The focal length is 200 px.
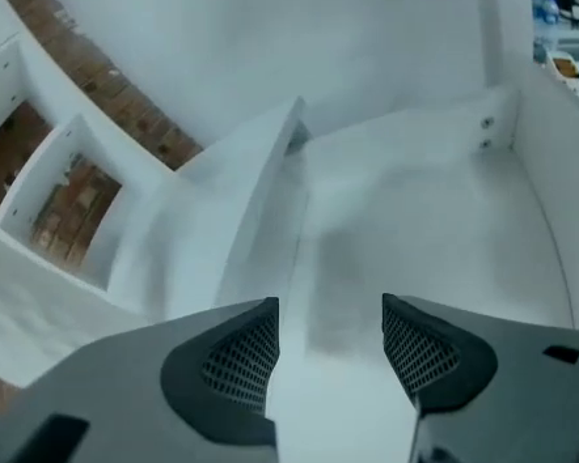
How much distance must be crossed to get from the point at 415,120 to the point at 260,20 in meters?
0.453

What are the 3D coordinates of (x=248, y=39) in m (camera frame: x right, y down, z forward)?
(-0.125, -0.464, 0.357)

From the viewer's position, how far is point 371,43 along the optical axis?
0.960ft

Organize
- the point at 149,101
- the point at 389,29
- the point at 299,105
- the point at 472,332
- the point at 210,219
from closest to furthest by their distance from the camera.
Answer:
the point at 472,332, the point at 210,219, the point at 299,105, the point at 389,29, the point at 149,101

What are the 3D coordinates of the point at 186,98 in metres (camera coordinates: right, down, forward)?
(-0.364, -0.428, 0.553)

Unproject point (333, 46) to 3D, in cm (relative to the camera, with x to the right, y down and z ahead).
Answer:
(8.5, -42.2, 32.6)

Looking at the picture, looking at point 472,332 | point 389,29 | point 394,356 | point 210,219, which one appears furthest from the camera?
point 389,29

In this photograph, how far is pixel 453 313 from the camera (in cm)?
5.9

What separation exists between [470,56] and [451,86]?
90 mm

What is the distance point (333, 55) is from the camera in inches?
13.57

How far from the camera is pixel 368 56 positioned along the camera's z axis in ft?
1.049

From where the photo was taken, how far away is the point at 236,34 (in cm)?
34.8

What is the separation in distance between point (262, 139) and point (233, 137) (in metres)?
0.090

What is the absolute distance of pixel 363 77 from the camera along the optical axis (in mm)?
366

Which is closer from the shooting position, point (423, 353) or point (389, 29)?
point (423, 353)

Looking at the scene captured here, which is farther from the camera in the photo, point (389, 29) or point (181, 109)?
point (181, 109)

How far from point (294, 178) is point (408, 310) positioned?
0.209 m

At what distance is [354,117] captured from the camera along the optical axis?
0.468 metres

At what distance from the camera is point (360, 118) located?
18.35 inches

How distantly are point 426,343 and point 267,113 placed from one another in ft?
0.903

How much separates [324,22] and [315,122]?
0.894 ft

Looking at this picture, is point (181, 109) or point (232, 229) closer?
point (232, 229)

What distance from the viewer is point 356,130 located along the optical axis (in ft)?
0.624
